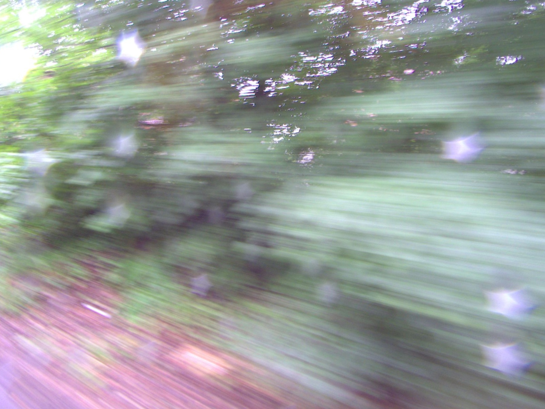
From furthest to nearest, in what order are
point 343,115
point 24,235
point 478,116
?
point 24,235, point 343,115, point 478,116

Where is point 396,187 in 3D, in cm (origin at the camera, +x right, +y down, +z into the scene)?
(75, -10, 208)

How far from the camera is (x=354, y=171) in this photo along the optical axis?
2.74 m

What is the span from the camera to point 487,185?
1955 millimetres

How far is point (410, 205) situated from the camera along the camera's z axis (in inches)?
75.8

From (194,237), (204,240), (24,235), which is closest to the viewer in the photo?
(204,240)

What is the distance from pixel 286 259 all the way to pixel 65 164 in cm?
393

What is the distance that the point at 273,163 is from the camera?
3.28 m

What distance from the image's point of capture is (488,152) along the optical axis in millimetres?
2121

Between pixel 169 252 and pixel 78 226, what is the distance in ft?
7.74

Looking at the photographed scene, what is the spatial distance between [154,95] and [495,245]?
3.07 m

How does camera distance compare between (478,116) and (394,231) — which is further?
(478,116)

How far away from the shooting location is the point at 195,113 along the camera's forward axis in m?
4.49

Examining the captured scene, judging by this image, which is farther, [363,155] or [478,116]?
[363,155]

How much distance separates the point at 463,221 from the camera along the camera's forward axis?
1762 mm

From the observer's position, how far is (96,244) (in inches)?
198

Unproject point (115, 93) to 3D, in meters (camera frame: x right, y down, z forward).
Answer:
(-1.60, -1.09, 3.39)

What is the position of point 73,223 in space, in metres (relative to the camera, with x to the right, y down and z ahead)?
(-3.68, 0.34, 6.08)

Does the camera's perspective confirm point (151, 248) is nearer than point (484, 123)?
No

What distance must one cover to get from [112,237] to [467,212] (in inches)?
194

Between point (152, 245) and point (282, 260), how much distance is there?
7.03 ft

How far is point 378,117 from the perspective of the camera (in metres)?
2.52

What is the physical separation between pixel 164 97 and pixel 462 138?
274 centimetres
